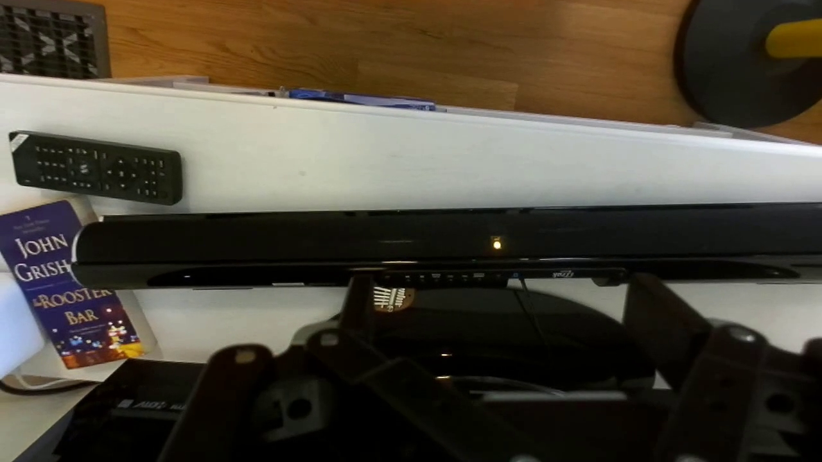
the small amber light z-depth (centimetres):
43.0
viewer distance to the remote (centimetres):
47.7
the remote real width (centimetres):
5.6
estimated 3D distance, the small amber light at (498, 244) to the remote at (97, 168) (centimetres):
40.7
